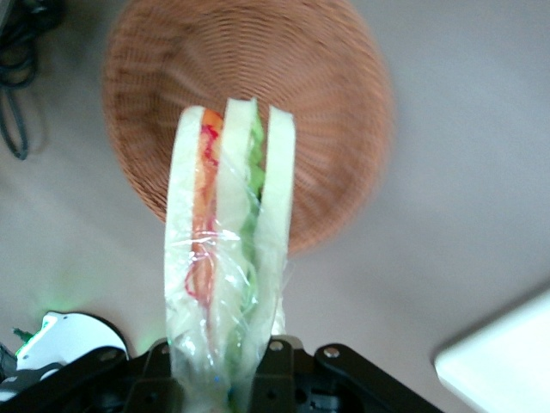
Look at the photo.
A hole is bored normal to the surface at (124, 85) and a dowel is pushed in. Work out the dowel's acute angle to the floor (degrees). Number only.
33
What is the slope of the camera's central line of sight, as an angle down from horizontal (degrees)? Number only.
62
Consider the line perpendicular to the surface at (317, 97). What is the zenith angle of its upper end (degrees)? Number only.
2
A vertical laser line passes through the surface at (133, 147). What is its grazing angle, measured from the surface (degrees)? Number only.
35
